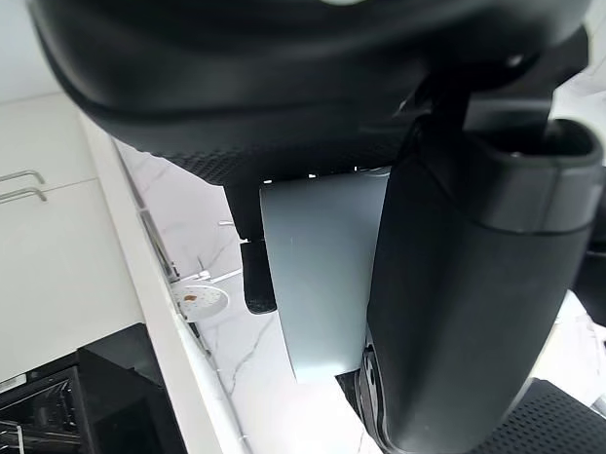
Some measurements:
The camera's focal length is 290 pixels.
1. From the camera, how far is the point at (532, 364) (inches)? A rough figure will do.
~2 in
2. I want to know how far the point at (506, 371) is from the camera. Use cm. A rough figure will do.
~6 cm
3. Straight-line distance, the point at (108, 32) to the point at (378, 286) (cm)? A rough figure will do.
~7 cm
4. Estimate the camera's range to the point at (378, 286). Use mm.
~79 mm
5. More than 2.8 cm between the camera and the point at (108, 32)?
Yes
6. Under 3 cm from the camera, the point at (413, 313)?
No
